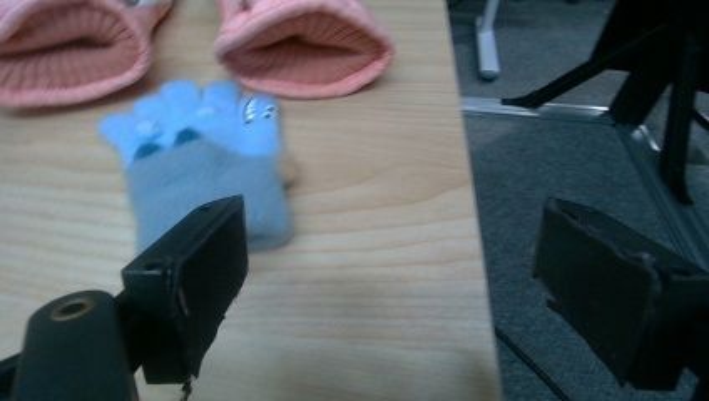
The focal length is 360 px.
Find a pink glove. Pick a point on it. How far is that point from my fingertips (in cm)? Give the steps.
Where the fingertips would meet: at (382, 221), depth ~ 11.2 cm
Pink glove: at (303, 49), depth ~ 20.5 cm
Ahead = object depth - fingertip depth = 20.5 - 11.2 = 9.3 cm
Right of the fingertips ~ -3.7 cm
Down from the fingertips ~ -9.2 cm
Straight-line distance = sqrt(ahead**2 + right**2 + down**2) = sqrt(9.3**2 + (-3.7)**2 + (-9.2)**2) = 13.6 cm
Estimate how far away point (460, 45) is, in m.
1.546
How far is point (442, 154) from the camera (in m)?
0.179
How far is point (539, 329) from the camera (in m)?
0.746
